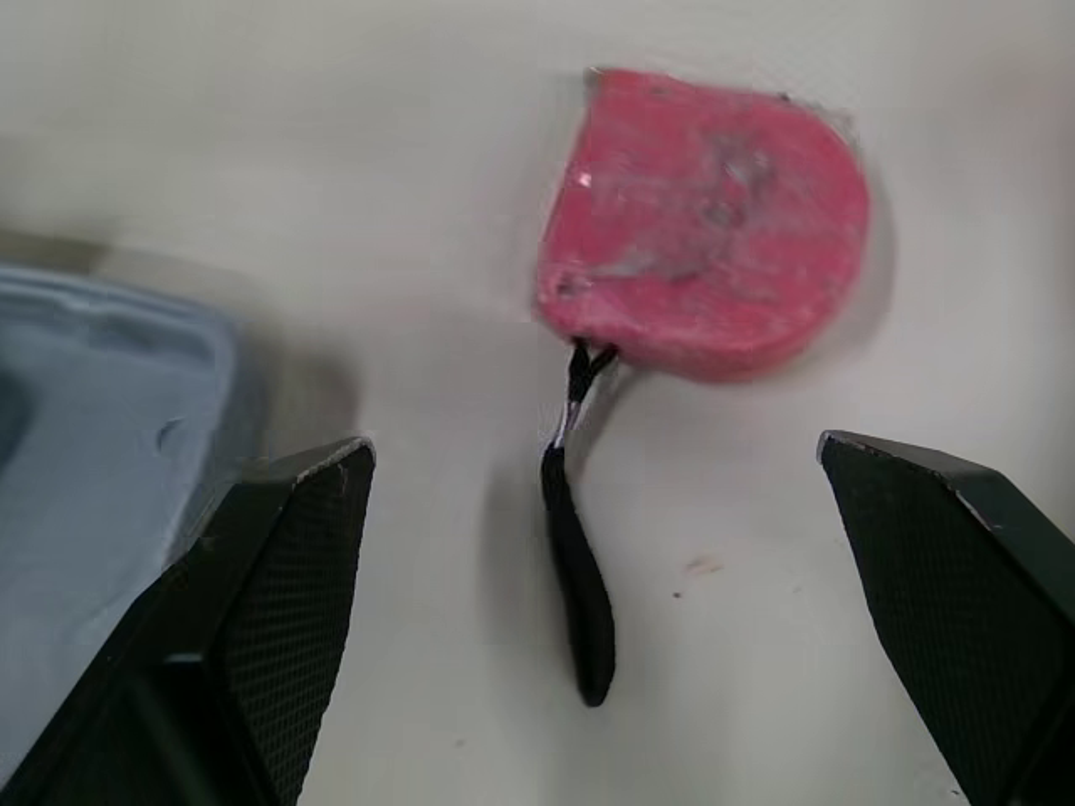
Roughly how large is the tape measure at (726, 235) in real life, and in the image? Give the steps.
True size ≈ 6.1 cm
Edge pixels: (559, 190), (859, 272)
Size in pixels = √((859 − 559)² + (272 − 190)²) = 311 px
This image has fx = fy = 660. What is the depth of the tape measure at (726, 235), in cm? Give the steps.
Distance = focal length × true size / size in pixels = 660 × 6.1 / 311 = 12.9 cm
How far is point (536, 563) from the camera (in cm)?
12.3
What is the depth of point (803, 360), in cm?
13.2
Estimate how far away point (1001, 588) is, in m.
0.063
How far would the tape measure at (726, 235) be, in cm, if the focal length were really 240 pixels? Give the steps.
Distance = focal length × true size / size in pixels = 240 × 6.1 / 311 = 4.7 cm
